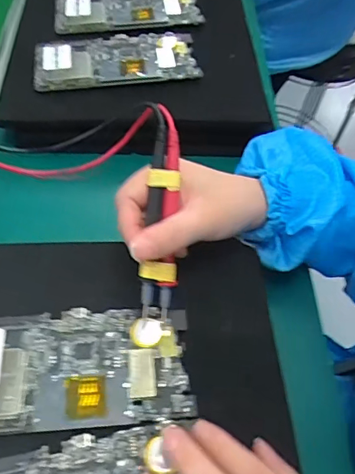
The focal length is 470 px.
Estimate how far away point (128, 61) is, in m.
0.472
